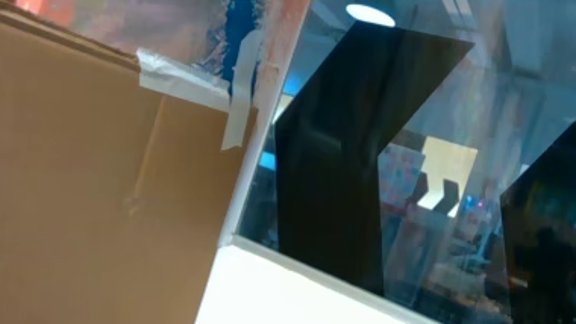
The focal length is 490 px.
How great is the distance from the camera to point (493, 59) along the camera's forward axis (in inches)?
28.85

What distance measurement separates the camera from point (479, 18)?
752mm

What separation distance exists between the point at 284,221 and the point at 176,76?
0.32 m

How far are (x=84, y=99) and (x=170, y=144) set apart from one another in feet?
0.50

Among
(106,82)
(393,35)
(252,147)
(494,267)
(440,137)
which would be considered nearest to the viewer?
(106,82)

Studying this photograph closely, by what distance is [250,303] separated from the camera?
85.1 cm

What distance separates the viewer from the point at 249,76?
81.6cm

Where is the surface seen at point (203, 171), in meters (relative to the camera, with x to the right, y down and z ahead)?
(-0.129, 0.017, 0.787)

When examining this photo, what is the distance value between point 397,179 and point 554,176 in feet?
0.76

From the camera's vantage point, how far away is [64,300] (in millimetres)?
631

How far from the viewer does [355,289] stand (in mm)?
782

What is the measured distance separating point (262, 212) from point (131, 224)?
26.2cm

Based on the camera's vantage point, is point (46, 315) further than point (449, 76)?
No

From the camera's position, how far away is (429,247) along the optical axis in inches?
29.10

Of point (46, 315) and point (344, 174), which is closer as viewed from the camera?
point (46, 315)

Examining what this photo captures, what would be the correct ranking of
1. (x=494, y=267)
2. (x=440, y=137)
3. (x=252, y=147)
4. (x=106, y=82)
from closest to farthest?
(x=106, y=82), (x=494, y=267), (x=440, y=137), (x=252, y=147)

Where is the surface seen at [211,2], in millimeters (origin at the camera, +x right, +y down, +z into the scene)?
(-102, -217, 706)

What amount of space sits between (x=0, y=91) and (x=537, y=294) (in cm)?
69.7

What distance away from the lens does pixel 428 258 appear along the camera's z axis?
738 mm

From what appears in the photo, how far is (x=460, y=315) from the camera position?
2.310ft

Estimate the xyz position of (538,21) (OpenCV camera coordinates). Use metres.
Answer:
(0.369, -0.206, 0.709)

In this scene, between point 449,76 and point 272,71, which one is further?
point 272,71

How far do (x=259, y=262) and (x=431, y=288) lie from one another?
29.9 cm
